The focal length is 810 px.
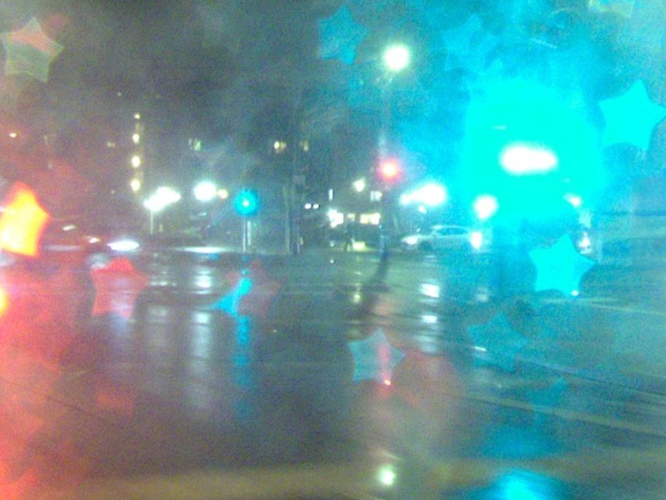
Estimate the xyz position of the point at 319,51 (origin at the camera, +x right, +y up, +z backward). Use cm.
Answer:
(-4, 51, -213)

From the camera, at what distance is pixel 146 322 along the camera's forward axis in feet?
40.6

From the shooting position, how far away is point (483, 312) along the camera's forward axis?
1538 cm

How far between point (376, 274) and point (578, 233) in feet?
23.4

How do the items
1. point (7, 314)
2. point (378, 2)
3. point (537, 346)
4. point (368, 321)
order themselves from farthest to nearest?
1. point (368, 321)
2. point (537, 346)
3. point (7, 314)
4. point (378, 2)

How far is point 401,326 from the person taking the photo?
43.2 feet

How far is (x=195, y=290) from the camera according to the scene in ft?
58.2

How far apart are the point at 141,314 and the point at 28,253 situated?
10.4 m

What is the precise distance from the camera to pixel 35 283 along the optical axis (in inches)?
161

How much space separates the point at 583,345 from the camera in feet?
36.2

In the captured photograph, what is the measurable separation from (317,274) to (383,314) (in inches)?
333

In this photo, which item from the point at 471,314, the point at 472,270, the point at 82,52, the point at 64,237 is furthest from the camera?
the point at 82,52

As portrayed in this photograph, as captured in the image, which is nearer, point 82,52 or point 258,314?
point 258,314

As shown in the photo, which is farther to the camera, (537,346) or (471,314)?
(471,314)

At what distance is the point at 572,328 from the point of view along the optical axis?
12553 mm

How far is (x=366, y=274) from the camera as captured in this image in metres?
23.2

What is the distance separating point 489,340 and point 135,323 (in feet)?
17.1

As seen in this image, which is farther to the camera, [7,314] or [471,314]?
[471,314]

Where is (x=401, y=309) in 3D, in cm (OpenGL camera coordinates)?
(127, -108, -1557)

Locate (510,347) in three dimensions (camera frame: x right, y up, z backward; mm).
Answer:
(2300, -1237, -10943)

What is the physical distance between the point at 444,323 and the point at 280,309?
299cm

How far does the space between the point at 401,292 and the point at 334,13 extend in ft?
54.4

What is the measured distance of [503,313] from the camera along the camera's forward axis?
1523cm
